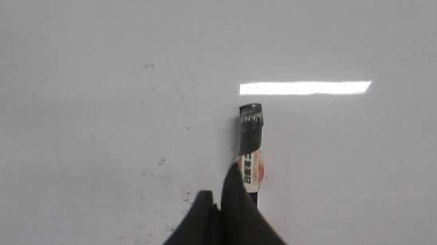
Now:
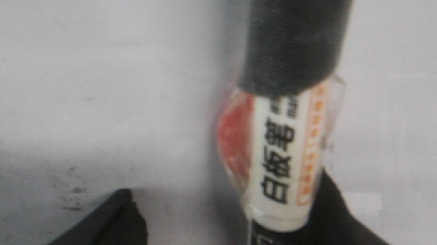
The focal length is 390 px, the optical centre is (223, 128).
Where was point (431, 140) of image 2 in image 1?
[294, 178]
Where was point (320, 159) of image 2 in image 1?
[258, 173]
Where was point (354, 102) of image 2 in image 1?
[271, 167]
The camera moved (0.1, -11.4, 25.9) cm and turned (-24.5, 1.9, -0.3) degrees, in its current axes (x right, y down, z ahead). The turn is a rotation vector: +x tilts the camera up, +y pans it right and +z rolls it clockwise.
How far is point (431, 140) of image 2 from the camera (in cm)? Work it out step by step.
In image 1: (294, 178)
Lens distortion: small
With the camera's turn undone = (294, 178) rotated by (24.5, -1.9, 0.3) degrees = (283, 8)
Disparity in x = 283 - 431 = -148 px
Pixels from centre = 283 - 223 = 60 px
Depth = (focal length * move right - pixels from centre * move ahead) / disparity = (390 * 0.1 - 60 * 25.9) / (-148) = (39 - 1554) / (-148) = -1515 / (-148) = 10.2 cm
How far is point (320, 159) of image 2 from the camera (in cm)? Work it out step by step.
In image 1: (258, 173)
Lens distortion: small
With the camera's turn undone = (258, 173) rotated by (24.5, -1.9, 0.3) degrees = (246, 2)
Disparity in y = 2 - 159 = -157 px
Pixels from centre = 2 - 128 = -126 px
Depth = (focal length * move down - pixels from centre * move ahead) / disparity = (390 * (-11.4) - (-126) * 25.9) / (-157) = (-4446 - (-3263.4)) / (-157) = -1182.6 / (-157) = 7.5 cm
